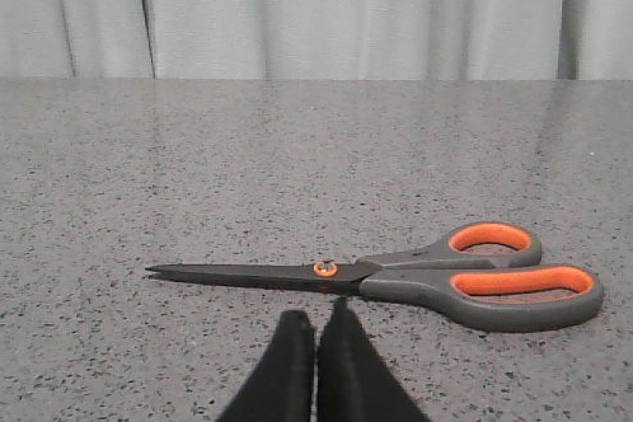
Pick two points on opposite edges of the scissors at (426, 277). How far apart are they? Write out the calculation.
Physical size: about 19.8 cm
Opposite edges: (154, 277), (596, 277)
Size in the image = 596 - 154 = 442 px
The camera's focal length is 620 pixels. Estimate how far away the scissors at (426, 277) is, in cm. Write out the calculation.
Depth = focal length * physical size / size in the image = 620 * 19.8 / 442 = 27.8 cm
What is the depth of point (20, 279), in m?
0.28
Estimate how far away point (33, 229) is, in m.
0.32
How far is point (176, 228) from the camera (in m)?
0.33
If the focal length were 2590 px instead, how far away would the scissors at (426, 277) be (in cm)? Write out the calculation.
Depth = focal length * physical size / size in the image = 2590 * 19.8 / 442 = 116.0 cm
